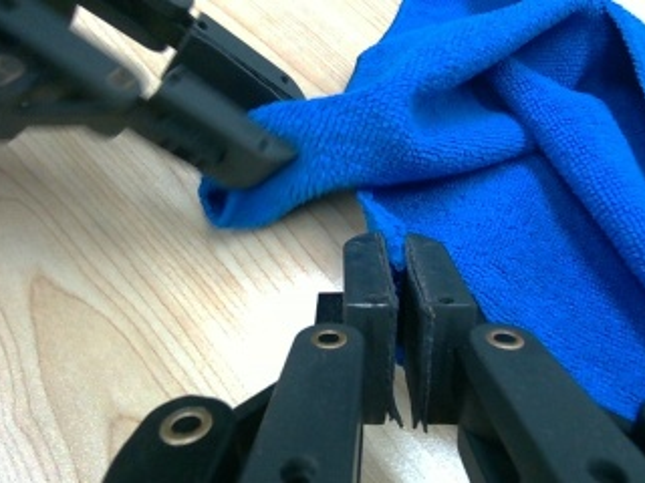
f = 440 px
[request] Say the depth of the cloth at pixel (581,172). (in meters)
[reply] 0.131 meters
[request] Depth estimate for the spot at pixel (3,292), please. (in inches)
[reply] 5.6 inches
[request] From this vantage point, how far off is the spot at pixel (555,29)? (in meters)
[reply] 0.163 meters
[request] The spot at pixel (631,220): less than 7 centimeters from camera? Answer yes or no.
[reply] no
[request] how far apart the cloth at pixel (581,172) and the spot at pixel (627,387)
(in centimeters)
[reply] 6.7 centimeters
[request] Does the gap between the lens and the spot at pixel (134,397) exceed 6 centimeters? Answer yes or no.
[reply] yes
